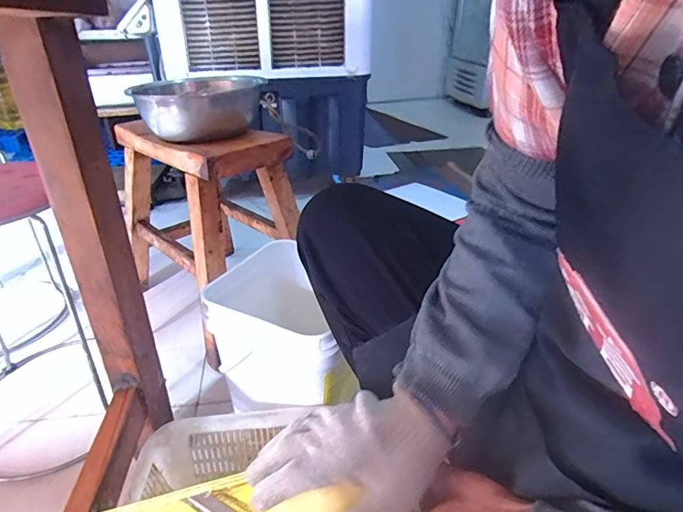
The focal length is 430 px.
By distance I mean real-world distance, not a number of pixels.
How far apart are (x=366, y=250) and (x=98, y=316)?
1.173 feet

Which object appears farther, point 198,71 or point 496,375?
point 198,71

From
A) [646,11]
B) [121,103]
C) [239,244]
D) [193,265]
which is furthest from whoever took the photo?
[121,103]

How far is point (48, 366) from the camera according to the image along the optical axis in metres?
0.88

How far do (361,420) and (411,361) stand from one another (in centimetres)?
6.7

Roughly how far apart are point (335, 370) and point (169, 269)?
2.666 ft

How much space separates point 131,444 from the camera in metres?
0.57

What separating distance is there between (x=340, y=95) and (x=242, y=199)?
52.7 cm

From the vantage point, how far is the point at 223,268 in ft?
2.79

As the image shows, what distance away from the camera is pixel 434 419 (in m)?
0.36

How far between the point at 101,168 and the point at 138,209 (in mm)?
584

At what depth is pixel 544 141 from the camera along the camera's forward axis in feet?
1.00

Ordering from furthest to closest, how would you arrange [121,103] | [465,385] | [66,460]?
[121,103], [66,460], [465,385]

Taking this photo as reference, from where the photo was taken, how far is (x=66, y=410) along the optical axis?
78.2 centimetres

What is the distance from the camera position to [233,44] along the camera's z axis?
1417 mm

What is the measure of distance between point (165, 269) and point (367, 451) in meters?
1.07

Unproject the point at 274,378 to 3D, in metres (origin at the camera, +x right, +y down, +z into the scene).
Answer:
(-0.107, 0.194, 0.677)

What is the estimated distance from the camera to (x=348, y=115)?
1552 millimetres

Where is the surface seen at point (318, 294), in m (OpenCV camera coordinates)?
(-0.028, 0.045, 0.512)

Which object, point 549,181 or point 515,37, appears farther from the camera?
point 549,181

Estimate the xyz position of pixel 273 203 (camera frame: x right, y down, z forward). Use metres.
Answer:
(-0.150, -0.114, 0.936)

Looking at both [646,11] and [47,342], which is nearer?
[646,11]

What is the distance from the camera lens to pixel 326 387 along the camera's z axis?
64.6 cm
